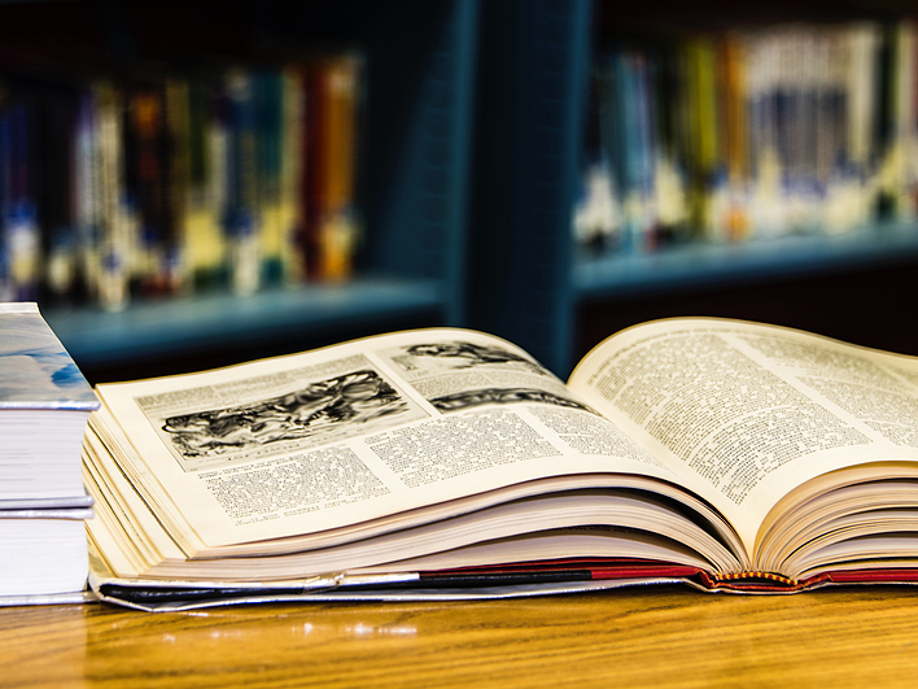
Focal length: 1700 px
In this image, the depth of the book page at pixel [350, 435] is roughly 65.1 centimeters.
